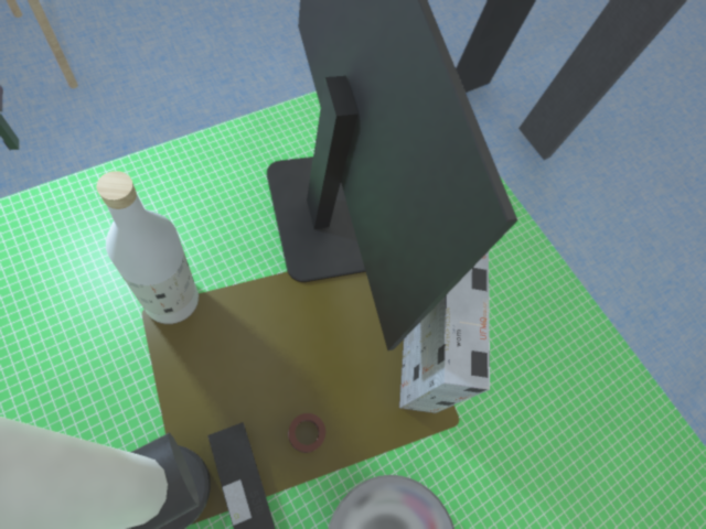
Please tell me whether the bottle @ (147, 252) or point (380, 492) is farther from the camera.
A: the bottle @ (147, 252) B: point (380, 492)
B: point (380, 492)

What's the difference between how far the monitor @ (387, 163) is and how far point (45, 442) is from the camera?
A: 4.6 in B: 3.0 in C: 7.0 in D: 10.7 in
D: 10.7 in

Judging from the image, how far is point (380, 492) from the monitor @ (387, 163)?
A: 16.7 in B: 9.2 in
A: 16.7 in

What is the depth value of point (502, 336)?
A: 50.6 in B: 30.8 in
B: 30.8 in

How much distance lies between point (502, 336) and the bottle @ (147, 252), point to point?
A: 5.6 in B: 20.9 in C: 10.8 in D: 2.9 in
B: 20.9 in

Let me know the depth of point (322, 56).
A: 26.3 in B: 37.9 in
A: 26.3 in

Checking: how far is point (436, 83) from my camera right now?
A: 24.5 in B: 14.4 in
B: 14.4 in

